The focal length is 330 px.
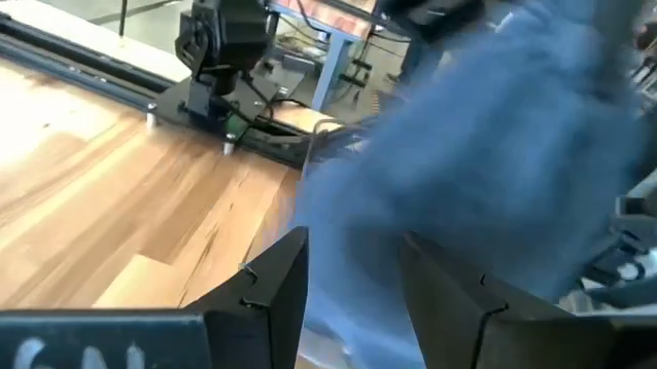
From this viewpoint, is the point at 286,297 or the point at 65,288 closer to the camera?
the point at 286,297

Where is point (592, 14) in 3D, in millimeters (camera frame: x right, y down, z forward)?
(88, -57, 110)

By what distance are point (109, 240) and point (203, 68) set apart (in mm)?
223

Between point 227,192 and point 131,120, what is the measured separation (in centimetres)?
17.3

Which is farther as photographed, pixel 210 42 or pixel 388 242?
pixel 210 42

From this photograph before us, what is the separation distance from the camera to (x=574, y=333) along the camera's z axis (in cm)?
4.1

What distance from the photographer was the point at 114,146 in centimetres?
39.1

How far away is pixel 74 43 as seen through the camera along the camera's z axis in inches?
19.40

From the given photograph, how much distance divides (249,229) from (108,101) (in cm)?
28.4

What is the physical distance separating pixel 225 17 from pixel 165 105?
0.490 ft

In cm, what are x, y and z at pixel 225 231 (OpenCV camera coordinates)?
(-10.8, 4.9, 34.7)

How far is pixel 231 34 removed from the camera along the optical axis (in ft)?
1.22

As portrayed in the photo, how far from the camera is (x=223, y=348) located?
0.04 metres

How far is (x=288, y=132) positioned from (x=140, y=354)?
0.47 metres

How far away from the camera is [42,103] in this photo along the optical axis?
0.41 metres

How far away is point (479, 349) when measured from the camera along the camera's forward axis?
0.201ft

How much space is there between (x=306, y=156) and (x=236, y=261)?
0.599 feet

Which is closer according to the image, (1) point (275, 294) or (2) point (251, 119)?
(1) point (275, 294)

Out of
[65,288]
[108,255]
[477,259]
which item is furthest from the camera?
[108,255]

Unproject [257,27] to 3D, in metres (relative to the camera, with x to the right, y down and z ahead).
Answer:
(-0.083, -0.185, 0.392)

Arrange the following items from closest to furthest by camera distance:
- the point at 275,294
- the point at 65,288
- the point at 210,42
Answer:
the point at 275,294, the point at 65,288, the point at 210,42

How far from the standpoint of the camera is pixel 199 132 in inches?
16.94

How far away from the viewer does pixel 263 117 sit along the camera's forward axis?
19.75 inches
